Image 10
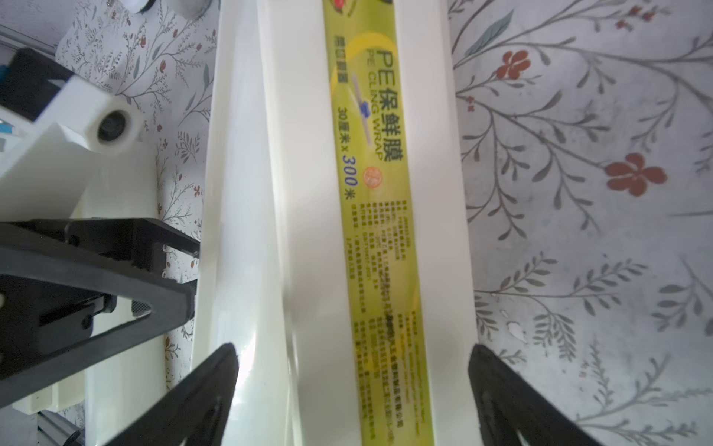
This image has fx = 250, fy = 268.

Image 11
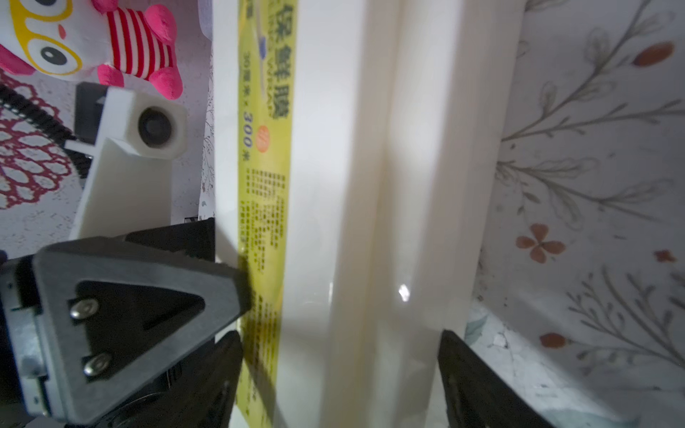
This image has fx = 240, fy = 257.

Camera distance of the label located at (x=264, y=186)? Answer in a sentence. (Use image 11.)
The depth is 81mm.

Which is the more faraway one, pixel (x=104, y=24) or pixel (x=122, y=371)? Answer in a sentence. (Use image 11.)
Pixel (x=104, y=24) is further.

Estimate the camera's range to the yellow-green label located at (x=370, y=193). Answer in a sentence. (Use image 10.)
The depth is 104mm.

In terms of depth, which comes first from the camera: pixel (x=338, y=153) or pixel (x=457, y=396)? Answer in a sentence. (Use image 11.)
Pixel (x=338, y=153) is closest.

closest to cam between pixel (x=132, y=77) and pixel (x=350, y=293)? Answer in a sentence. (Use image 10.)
That's pixel (x=350, y=293).

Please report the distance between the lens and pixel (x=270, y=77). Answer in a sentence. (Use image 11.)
It's 71mm away.

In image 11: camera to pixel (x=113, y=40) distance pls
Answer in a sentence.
The depth is 311mm.

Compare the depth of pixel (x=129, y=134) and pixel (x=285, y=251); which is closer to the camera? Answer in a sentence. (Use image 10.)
That's pixel (x=285, y=251).

